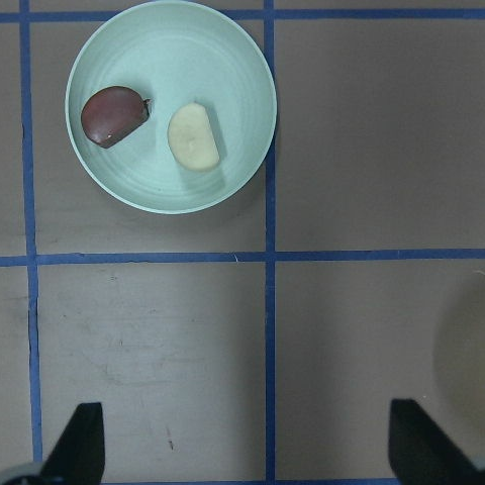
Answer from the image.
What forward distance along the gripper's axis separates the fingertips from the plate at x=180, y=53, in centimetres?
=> Estimated 32.4 cm.
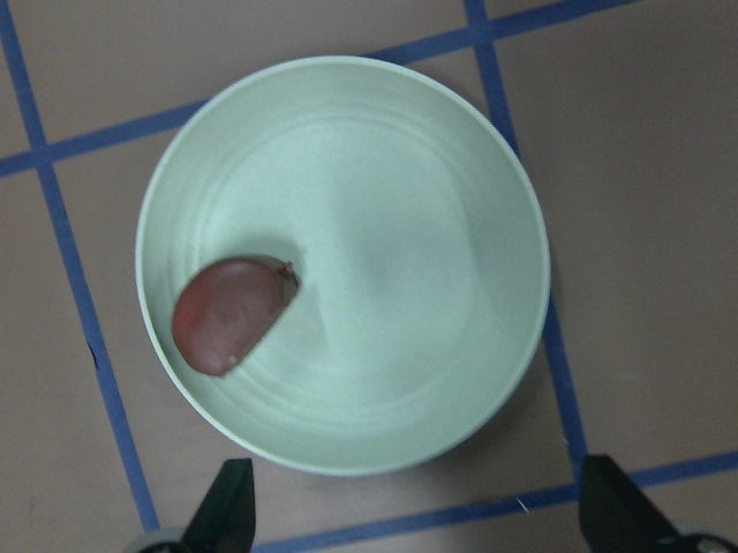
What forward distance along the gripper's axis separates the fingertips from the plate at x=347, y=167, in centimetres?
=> Estimated 11.9 cm.
